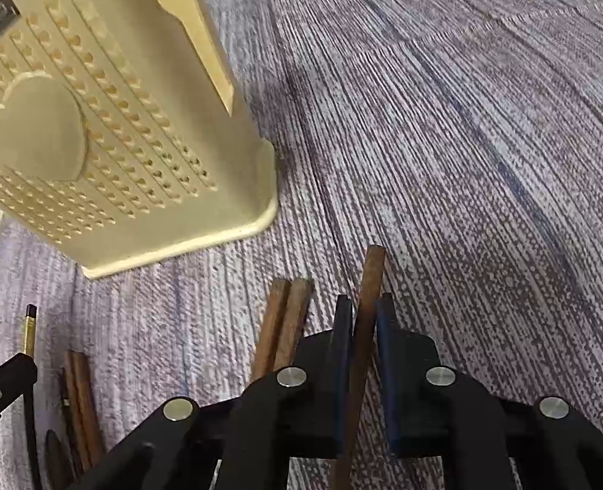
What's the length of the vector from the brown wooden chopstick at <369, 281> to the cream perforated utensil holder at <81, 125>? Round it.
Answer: 0.12 m
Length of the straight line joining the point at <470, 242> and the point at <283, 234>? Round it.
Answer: 0.08 m
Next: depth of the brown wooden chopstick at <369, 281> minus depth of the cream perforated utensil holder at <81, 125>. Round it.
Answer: 0.03 m
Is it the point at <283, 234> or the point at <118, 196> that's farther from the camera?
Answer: The point at <283, 234>
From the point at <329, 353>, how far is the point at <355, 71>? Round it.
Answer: 0.19 m
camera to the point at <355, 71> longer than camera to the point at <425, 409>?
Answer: Yep
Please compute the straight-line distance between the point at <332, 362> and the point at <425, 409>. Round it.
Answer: 0.03 m
